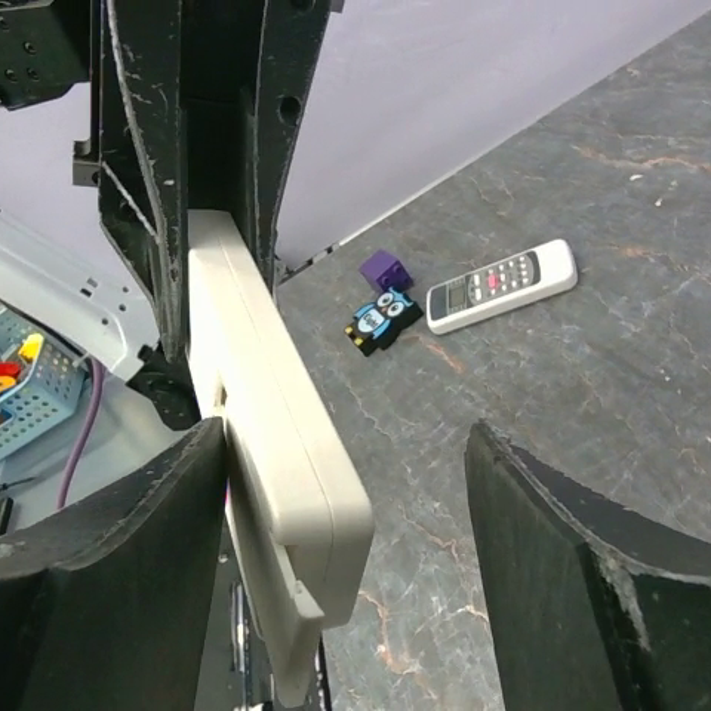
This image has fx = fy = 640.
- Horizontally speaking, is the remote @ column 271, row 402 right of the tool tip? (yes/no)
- no
